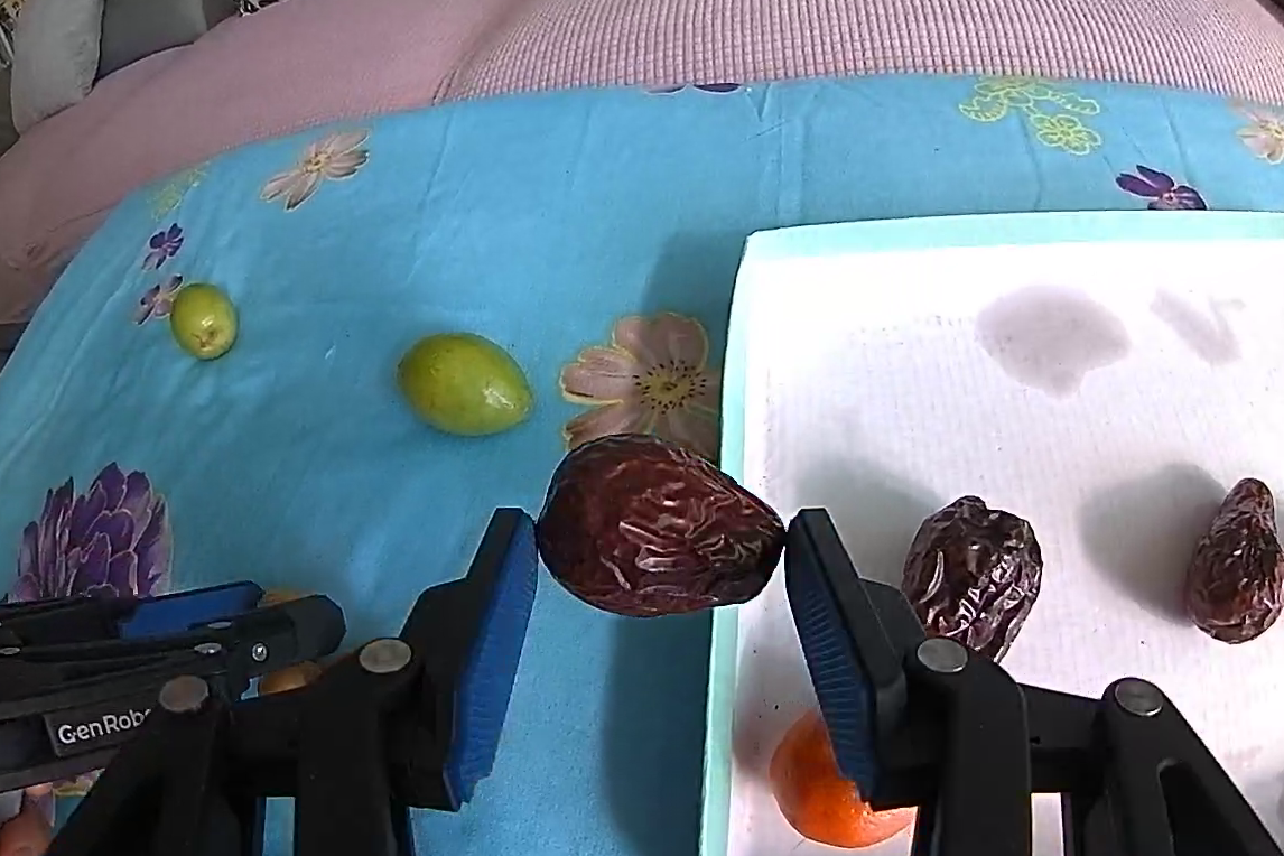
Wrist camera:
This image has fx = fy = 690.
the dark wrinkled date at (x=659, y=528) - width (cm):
4.3
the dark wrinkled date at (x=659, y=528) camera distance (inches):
4.5
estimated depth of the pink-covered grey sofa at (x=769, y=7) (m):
0.431
